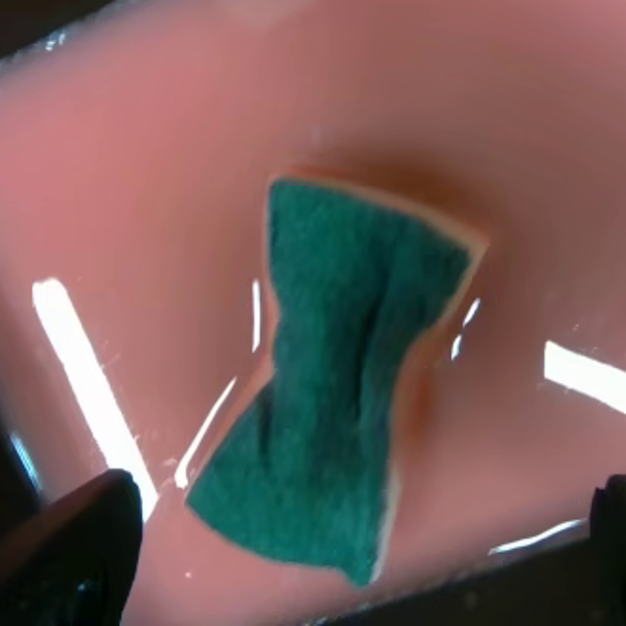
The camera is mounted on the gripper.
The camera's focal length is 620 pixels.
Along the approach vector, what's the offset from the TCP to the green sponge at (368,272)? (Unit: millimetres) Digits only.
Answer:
50
